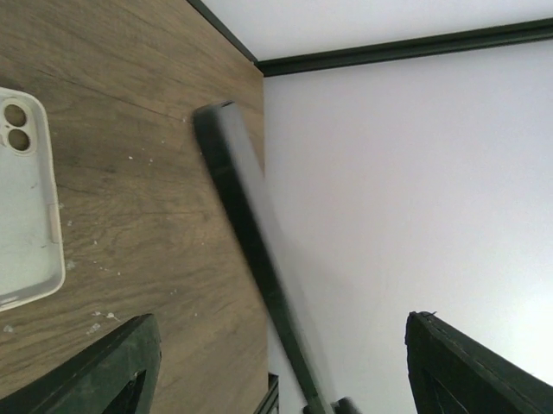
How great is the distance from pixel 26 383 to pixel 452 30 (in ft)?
2.66

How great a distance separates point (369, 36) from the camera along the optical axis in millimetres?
662

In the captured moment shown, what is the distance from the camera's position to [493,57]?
647 mm

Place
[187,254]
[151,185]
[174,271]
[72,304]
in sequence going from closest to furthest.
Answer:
[72,304]
[151,185]
[174,271]
[187,254]

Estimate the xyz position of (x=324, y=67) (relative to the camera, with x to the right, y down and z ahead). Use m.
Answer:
(0.098, -0.313, 0.740)

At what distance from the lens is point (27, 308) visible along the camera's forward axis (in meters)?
0.25

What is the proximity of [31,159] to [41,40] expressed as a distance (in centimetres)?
9.9

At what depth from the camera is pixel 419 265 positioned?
0.70 m

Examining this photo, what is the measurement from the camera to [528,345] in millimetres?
644

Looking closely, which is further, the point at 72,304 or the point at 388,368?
the point at 388,368

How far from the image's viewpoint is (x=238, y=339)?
611mm

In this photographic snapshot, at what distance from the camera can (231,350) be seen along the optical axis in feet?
1.90

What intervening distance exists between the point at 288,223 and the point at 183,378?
414 mm

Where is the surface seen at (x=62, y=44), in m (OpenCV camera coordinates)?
(-0.185, -0.141, 0.285)

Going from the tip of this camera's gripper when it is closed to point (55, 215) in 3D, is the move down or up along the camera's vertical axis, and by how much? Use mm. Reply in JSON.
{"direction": "up", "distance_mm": 31}

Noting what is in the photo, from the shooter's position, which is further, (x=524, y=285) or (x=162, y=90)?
(x=524, y=285)

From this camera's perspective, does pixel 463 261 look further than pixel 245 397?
Yes

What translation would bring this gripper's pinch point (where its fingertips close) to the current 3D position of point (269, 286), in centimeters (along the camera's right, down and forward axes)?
(-0.4, -1.3, 0.1)

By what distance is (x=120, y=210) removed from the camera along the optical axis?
13.59 inches

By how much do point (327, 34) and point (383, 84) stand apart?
159 millimetres

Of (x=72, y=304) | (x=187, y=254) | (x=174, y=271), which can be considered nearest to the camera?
(x=72, y=304)

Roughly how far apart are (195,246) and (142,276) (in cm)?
11.1

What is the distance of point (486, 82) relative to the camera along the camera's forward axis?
0.65 m

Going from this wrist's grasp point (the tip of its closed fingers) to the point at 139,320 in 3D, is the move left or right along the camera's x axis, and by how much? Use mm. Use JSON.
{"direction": "left", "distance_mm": 35}

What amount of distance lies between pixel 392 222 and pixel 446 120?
23.1 centimetres

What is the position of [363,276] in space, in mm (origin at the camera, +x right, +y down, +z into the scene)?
(181, 145, 737)

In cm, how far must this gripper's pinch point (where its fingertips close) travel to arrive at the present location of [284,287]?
1.3
